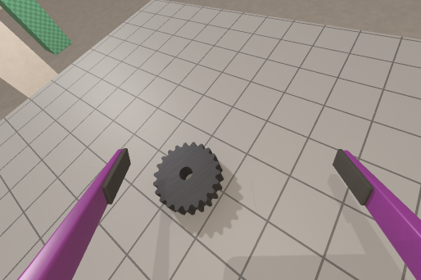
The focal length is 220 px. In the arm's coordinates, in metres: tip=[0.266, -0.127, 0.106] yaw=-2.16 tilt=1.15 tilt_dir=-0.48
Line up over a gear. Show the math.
Gear: at (193, 186)
Going straight down, the gripper lands at: (242, 184)
Offset right in the image ≈ -0.027 m
Offset up in the image ≈ -0.004 m
Image right, in the arm's axes = (cos(yaw), sin(yaw)) = (cos(-2.16), sin(-2.16)) = (-0.556, -0.831)
Image up, in the arm's axes = (-sin(yaw), cos(yaw)) = (0.831, -0.556)
Move = offset right · image right + offset up · image up = -0.027 · (-0.556, -0.831) + (-0.004) · (0.831, -0.556) = (0.012, 0.025) m
New position = tip + move = (0.266, -0.127) + (0.012, 0.025) = (0.278, -0.102) m
Length of the move = √(0.012² + 0.025²) = 0.028 m
Lined up before the move (within 0.02 m)? 0.028 ≥ 0.02, so no
